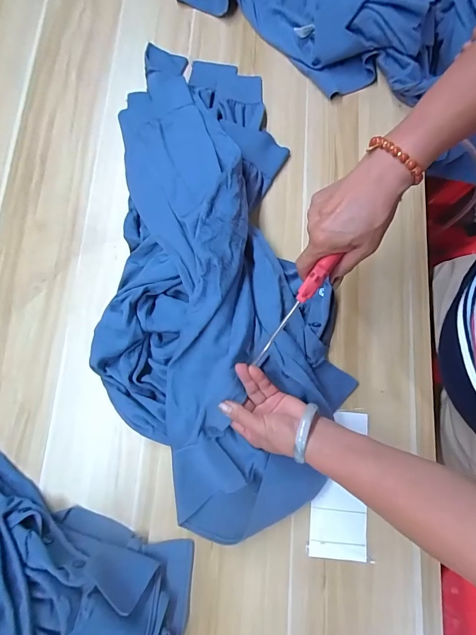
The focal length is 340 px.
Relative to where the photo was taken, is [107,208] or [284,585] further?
[107,208]

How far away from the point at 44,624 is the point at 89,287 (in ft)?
1.37

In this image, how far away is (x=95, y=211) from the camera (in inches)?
21.40

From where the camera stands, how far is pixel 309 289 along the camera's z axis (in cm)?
36.5

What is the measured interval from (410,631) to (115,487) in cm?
42.6

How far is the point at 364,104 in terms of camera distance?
58.5cm

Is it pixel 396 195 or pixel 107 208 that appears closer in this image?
pixel 396 195

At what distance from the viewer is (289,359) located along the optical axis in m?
0.47

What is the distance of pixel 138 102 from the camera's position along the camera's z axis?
559mm

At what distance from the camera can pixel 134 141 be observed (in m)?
0.54

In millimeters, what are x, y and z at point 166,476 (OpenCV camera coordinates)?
(-99, 220, 469)

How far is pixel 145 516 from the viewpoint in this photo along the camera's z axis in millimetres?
464

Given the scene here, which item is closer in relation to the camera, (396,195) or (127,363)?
(396,195)

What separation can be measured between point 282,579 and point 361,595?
4.02 inches

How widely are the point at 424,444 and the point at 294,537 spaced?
21.6 centimetres

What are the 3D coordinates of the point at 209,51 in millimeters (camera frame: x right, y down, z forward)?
(-51, -469, 601)

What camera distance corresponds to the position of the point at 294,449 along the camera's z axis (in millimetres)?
390

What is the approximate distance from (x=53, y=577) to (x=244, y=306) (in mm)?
399

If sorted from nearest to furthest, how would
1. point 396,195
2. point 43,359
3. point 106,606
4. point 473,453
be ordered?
1. point 396,195
2. point 106,606
3. point 473,453
4. point 43,359

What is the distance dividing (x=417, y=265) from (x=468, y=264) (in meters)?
0.09

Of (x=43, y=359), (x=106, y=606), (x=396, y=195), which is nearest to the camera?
(x=396, y=195)

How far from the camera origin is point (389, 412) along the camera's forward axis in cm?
48.6

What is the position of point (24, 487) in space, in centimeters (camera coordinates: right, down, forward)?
(-29.4, 23.4, 46.8)
